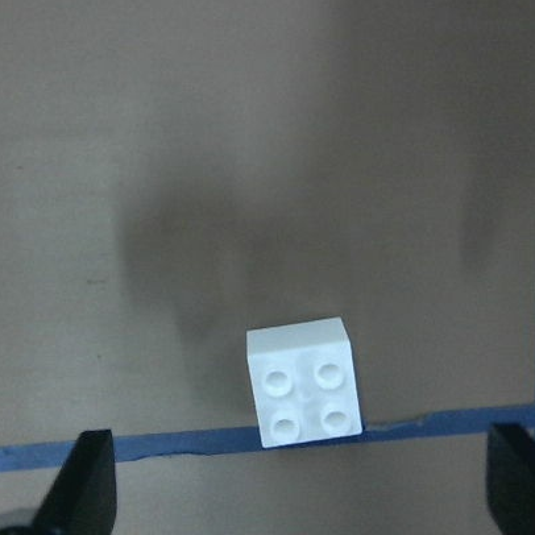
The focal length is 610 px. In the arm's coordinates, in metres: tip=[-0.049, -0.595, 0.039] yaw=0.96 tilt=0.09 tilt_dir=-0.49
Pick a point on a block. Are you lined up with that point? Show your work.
Block: at (299, 363)
Going straight down, the gripper lands at: (288, 391)
Offset right in the image ≈ 0.003 m
Offset up in the image ≈ 0.008 m
Image right, in the arm's axes = (cos(yaw), sin(yaw)) = (cos(0.96), sin(0.96)) = (0.574, 0.819)
Image up, in the arm's axes = (-sin(yaw), cos(yaw)) = (-0.819, 0.574)
Move = offset right · image right + offset up · image up = 0.003 · (0.574, 0.819) + 0.008 · (-0.819, 0.574) = (-0.005, 0.007) m
Target = tip + move = (-0.049, -0.595) + (-0.005, 0.007) = (-0.054, -0.588) m
Distance to move = √((-0.005)² + 0.007²) = 0.009 m
Lined up (within 0.02 m)? 0.009 < 0.02, so yes
